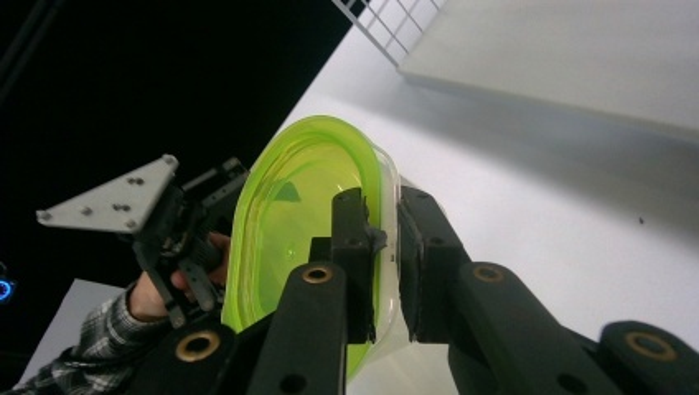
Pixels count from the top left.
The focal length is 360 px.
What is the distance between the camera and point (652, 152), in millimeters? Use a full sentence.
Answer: The camera sees point (652, 152) at a depth of 177 mm.
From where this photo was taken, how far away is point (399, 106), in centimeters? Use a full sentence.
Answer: Measured from the camera, point (399, 106) is 33.9 cm away.
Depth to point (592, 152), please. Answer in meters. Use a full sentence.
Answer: Measured from the camera, point (592, 152) is 0.197 m away.
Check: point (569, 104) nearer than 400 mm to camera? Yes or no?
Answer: Yes.
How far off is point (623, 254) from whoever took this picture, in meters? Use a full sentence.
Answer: Along the camera's viewing axis, point (623, 254) is 0.167 m out.
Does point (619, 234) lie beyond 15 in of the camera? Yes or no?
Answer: No.
